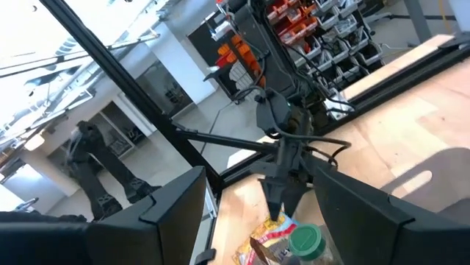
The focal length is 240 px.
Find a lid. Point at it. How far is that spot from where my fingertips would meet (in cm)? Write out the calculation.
Where the fingertips would meet: pixel (259, 174), depth ≈ 10.9 cm
Lid: pixel (307, 244), depth ≈ 27.7 cm
Forward = object depth - fingertip depth = 27.7 - 10.9 = 16.8 cm
Right of the fingertips ≈ 7.3 cm
Down from the fingertips ≈ 11.0 cm
Straight-line distance = √(forward² + right² + down²) = √(16.8² + 7.3² + 11.0²) = 21.4 cm
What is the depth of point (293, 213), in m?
0.467
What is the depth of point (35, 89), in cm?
423.6
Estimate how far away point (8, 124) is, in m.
4.218
